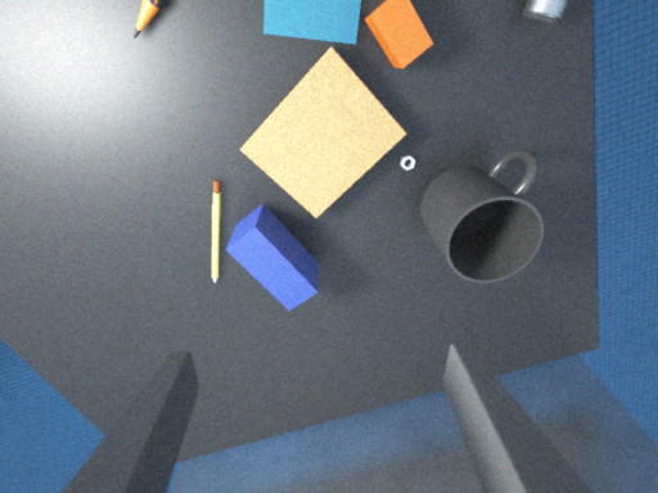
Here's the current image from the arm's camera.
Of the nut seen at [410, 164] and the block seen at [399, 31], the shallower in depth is the block.
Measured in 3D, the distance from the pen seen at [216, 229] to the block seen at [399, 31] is 26.3 centimeters.
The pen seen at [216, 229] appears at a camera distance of 40.5 centimeters.
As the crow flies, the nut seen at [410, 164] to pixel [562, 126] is 15.7 centimeters.
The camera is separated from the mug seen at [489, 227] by 40.9 centimeters.
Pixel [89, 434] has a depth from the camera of 156.5 centimeters.
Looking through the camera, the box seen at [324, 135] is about 34.2 centimeters away.
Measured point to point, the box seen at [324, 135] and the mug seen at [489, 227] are 21.4 centimeters apart.
